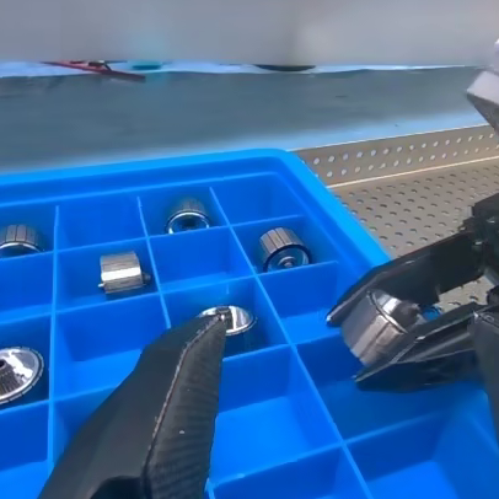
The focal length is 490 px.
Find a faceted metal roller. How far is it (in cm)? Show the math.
Pixel: (282, 251)
Edges: (259, 252), (304, 244)
Apparent span = sqrt((304 - 259)^2 + (252 - 244)^2) = 46 px
Real span: about 2.8 cm
Depth = focal length * real span / apparent span = 490 * 2.8 / 46 = 29.8 cm
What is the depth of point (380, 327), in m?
0.19
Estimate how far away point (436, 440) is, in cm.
21.0
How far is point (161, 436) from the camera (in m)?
0.07
